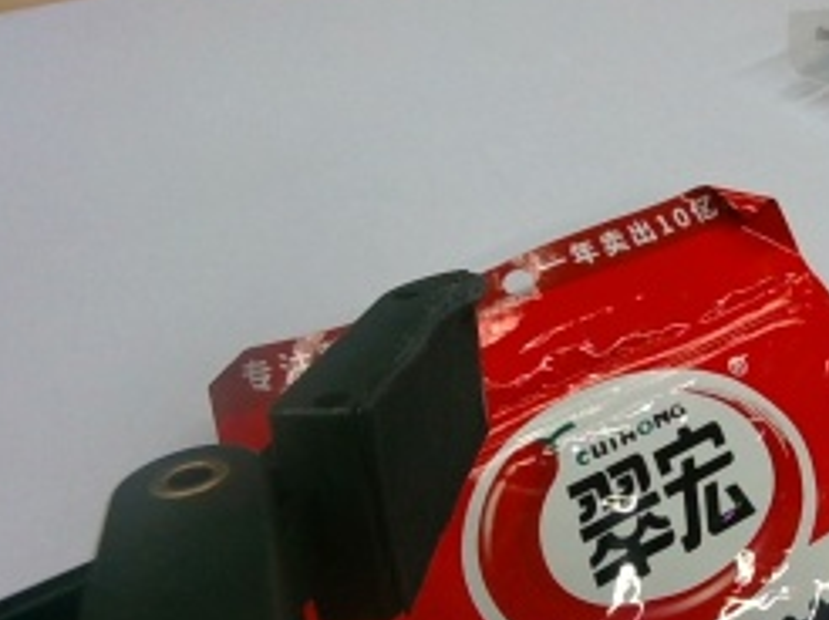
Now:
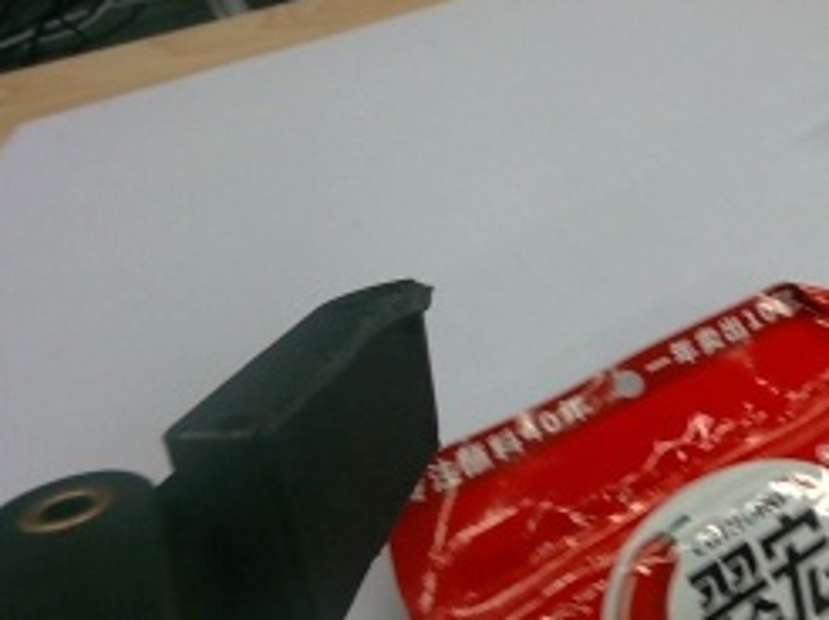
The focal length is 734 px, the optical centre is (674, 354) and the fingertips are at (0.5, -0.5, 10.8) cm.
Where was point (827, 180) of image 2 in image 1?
[771, 109]
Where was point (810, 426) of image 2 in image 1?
[724, 337]
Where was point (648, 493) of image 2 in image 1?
[531, 398]
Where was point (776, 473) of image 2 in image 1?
[681, 384]
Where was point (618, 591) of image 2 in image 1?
[483, 499]
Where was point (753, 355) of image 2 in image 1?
[662, 260]
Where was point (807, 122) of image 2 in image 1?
[755, 57]
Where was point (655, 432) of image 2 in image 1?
[544, 335]
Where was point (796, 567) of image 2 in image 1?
[693, 482]
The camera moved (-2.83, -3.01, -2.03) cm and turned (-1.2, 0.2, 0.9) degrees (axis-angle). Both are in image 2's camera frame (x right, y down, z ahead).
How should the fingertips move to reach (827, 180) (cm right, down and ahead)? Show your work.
Same point in image 1: (771, 109)
Lens distortion: small
Without the rotation = (771, 109) rotated by (1.2, -0.2, -0.9) degrees = (765, 90)
Disparity in y = 90 - 180 = -90 px
Pixels from centre = 90 - 354 = -264 px
Depth = (focal length · move down - pixels from centre · move ahead) / disparity = (734 · (-3.01) - (-264) · (-2.03)) / (-90) = (-2209.34 - 535.92) / (-90) = -2745.26 / (-90) = 30.5 cm
Right of the camera = (x - centre x) · depth / focal length = (827 - 674) · 30.5 / 734 = 6.4 cm
Down from the camera = (y - centre y) · depth / focal length = (180 - 354) · 30.5 / 734 = -7.2 cm
From the fingertips = (right, down, depth) - fingertips = (6.4, -7.2, 30.5) - (0.5, -0.5, 10.8) = (5.9, -6.7, 19.7) cm
Is that point where the fingertips would close? no
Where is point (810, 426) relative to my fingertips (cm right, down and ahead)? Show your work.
Same point in image 1: (724, 337)
Lens distortion: small
Without the rotation = (724, 337) rotated by (1.2, -0.2, -0.9) degrees = (721, 321)
Disparity in y = 321 - 426 = -105 px
Pixels from centre = 321 - 354 = -33 px
Depth = (focal length · move down - pixels from centre · move ahead) / disparity = (734 · (-3.01) - (-33) · (-2.03)) / (-105) = (-2209.34 - 66.99) / (-105) = -2276.33 / (-105) = 21.7 cm
Right of the camera = (x - centre x) · depth / focal length = (810 - 674) · 21.7 / 734 = 4.0 cm
Down from the camera = (y - centre y) · depth / focal length = (426 - 354) · 21.7 / 734 = 2.1 cm
From the fingertips = (right, down, depth) - fingertips = (4.0, 2.1, 21.7) - (0.5, -0.5, 10.8) = (3.5, 2.6, 10.9) cm
Is that point where the fingertips would close? no
